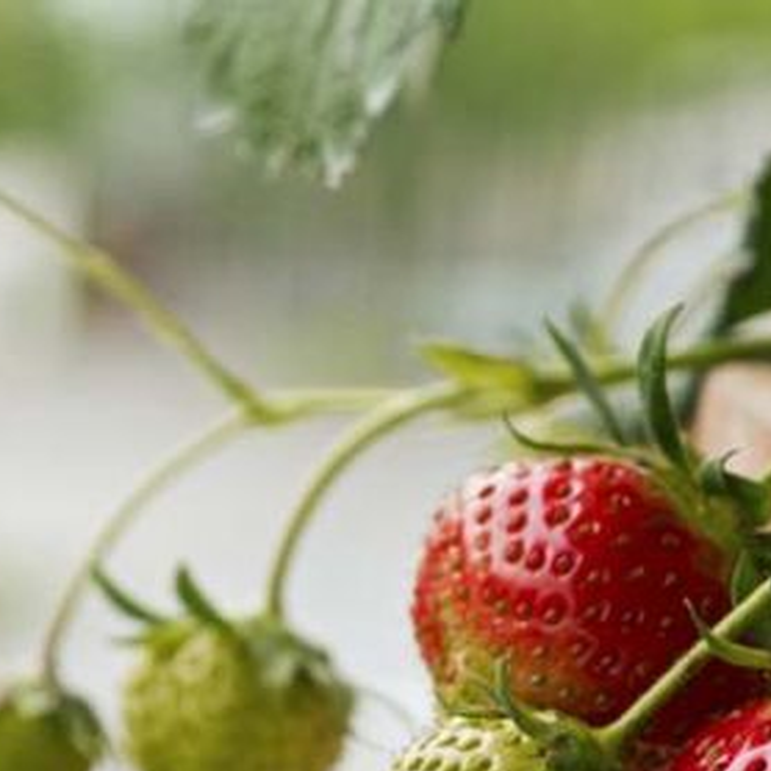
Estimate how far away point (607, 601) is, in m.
0.34
